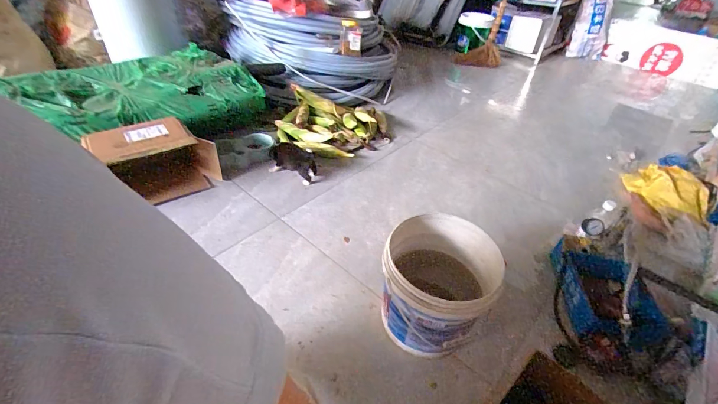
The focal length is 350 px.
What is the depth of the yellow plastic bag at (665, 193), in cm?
136.6
